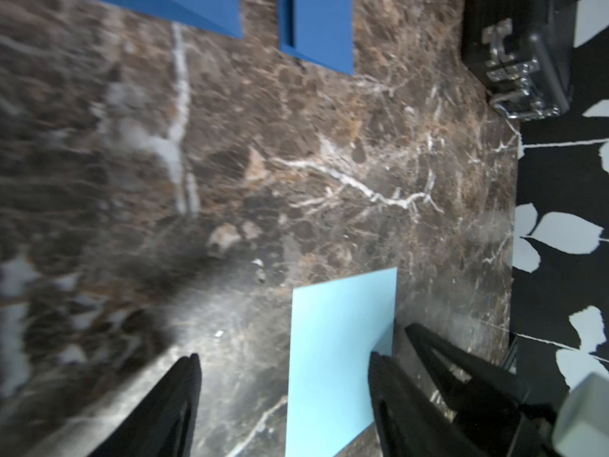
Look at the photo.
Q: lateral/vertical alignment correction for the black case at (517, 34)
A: 8.6 inches right / 5.0 inches up
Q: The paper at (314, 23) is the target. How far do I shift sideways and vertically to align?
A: 0.6 inches right / 4.6 inches up
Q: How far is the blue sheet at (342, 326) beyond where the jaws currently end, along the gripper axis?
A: ~2.5 inches
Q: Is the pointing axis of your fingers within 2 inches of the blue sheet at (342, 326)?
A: No
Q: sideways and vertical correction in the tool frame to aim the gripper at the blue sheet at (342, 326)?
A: 1.5 inches right / 2.0 inches down
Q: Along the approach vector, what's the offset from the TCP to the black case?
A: ~8.9 inches
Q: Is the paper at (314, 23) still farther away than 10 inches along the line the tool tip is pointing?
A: No
